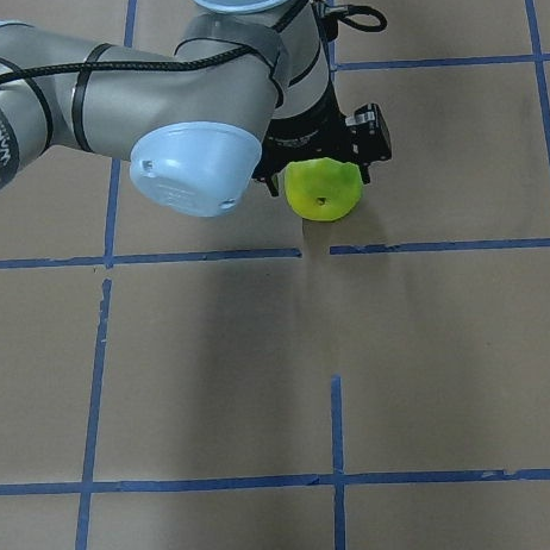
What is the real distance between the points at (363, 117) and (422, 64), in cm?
28.0
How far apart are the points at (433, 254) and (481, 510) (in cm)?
26.2
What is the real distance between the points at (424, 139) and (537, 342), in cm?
26.1
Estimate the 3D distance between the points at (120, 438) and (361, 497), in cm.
24.0
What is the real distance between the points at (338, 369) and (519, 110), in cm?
36.6
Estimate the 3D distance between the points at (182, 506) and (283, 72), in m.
0.432
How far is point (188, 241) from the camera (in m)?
0.900
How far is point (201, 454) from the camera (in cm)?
80.1
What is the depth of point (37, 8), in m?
1.046
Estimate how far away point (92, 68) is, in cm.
54.9
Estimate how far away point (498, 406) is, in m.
0.806
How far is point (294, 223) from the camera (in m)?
0.902
